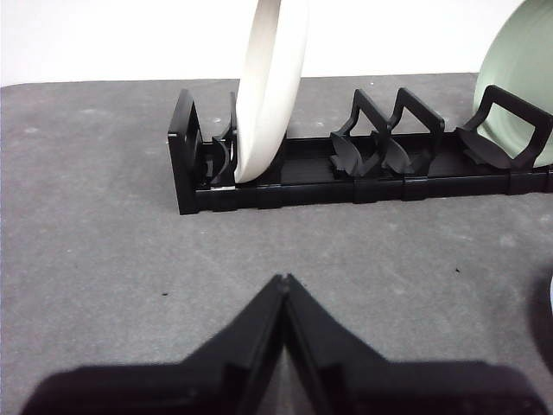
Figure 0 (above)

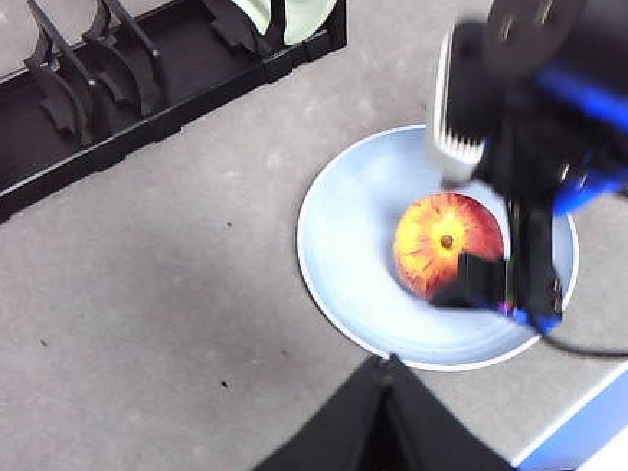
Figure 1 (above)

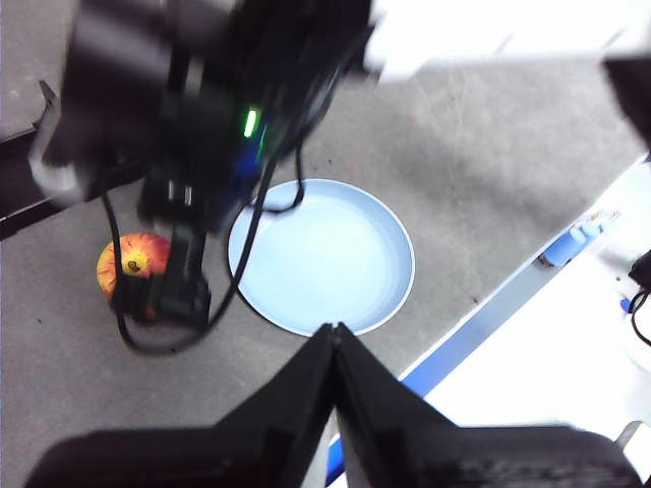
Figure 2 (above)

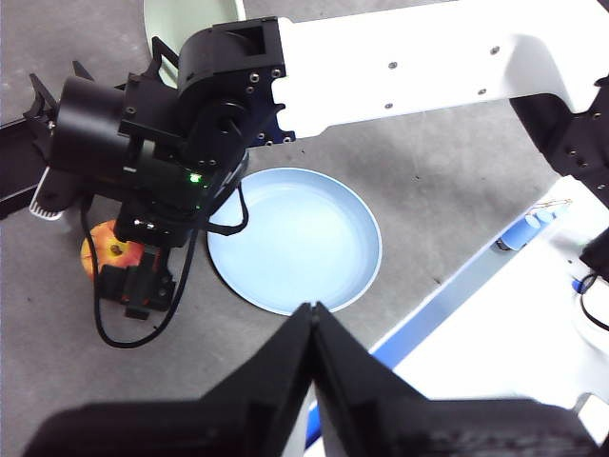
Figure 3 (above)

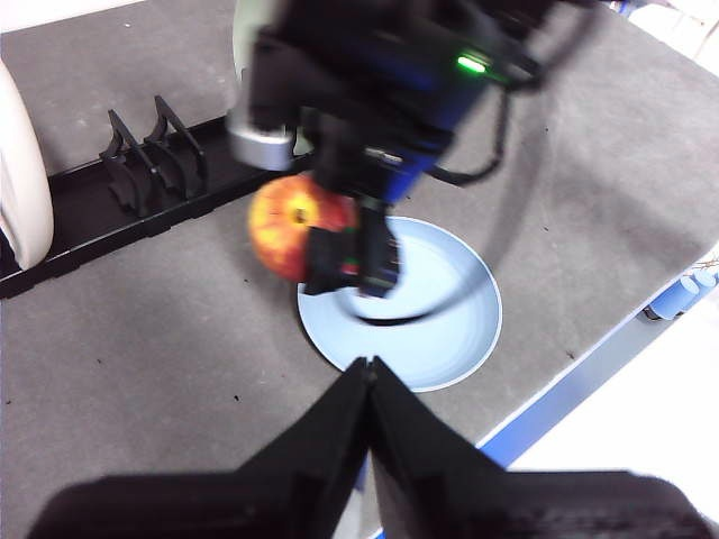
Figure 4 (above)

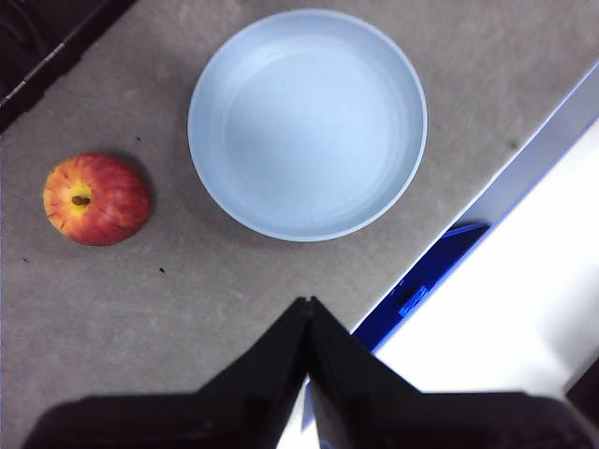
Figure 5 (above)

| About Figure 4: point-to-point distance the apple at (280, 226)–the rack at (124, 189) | 27.9 centimetres |
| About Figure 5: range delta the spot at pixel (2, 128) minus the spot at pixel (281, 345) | 29.6 centimetres |
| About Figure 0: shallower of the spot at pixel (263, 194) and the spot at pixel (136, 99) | the spot at pixel (263, 194) |
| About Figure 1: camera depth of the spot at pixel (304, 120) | 54.0 centimetres |
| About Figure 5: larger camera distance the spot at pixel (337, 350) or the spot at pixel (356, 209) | the spot at pixel (356, 209) |
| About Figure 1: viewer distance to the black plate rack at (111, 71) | 54.9 centimetres |
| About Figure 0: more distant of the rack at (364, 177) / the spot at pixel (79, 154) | the spot at pixel (79, 154) |
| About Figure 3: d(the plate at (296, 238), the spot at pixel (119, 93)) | 26.1 centimetres |
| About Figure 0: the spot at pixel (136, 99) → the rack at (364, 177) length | 40.4 centimetres |
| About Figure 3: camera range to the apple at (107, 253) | 40.2 centimetres |
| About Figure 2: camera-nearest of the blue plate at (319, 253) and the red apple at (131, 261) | the red apple |
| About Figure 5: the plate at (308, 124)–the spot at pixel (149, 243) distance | 17.3 centimetres |
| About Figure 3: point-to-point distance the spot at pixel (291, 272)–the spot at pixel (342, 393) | 39.7 centimetres |
